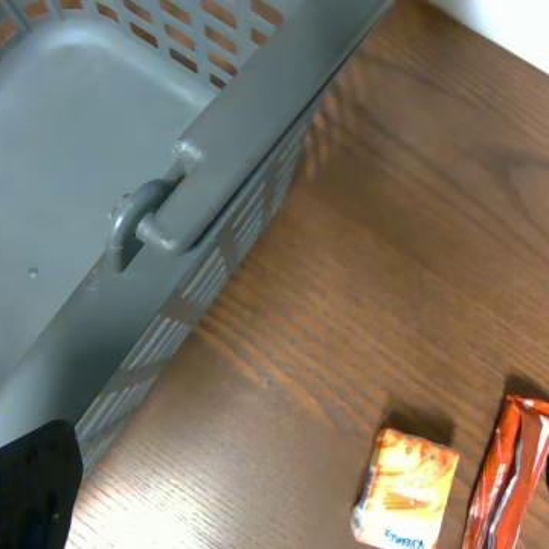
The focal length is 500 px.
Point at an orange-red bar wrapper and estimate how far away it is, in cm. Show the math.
Pixel: (531, 421)
Edges: (483, 468), (535, 486)
Span in pixels = sqrt((535 - 483)^2 + (486 - 468)^2) = 55 px
True span ≈ 3.7 cm
Distance = focal length * true span / span in pixels = 500 * 3.7 / 55 = 33.6 cm
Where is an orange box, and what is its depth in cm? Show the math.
Pixel: (400, 510)
Edges: (367, 482), (444, 508)
Span in pixels = sqrt((444 - 367)^2 + (508 - 482)^2) = 81 px
True span ≈ 5.3 cm
Distance = focal length * true span / span in pixels = 500 * 5.3 / 81 = 32.7 cm
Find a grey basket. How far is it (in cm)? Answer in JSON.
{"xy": [9, 107], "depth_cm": 38.6}
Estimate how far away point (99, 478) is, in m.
0.344
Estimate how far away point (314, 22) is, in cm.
18.5
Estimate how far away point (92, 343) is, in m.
0.156
